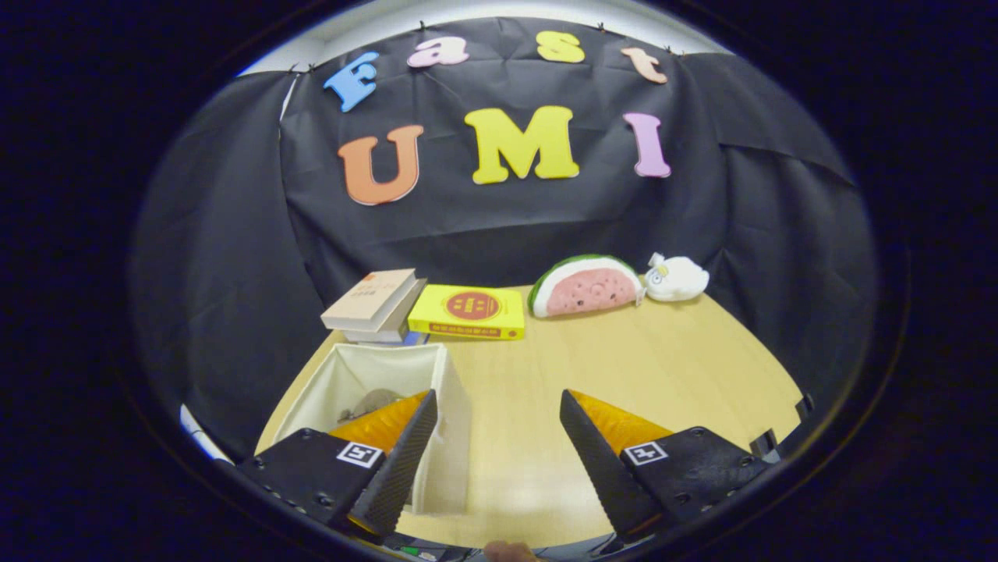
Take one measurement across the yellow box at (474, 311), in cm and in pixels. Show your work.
Real size ≈ 26.1 cm
Edge pixels: (413, 308), (523, 315)
Size in the image = √((523 - 413)² + (315 - 308)²) = 110 px
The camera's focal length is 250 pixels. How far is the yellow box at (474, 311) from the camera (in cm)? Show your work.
Distance = focal length · real size / size in the image = 250 · 26.1 / 110 = 59.3 cm
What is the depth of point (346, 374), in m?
0.316
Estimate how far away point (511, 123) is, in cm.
66.9
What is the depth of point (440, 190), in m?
0.770
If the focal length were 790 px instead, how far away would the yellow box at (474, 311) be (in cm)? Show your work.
Distance = focal length · real size / size in the image = 790 · 26.1 / 110 = 187.4 cm
